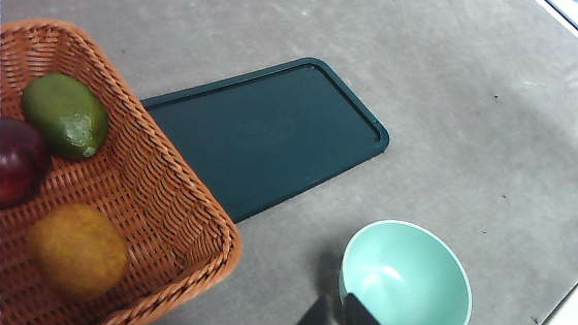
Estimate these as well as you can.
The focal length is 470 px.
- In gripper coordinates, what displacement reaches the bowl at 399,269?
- 59mm right, then 156mm down, then 296mm forward.
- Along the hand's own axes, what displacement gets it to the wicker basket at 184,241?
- 126mm left, then 98mm down, then 239mm forward.
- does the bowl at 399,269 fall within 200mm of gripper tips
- No.
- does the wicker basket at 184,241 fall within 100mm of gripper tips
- No.
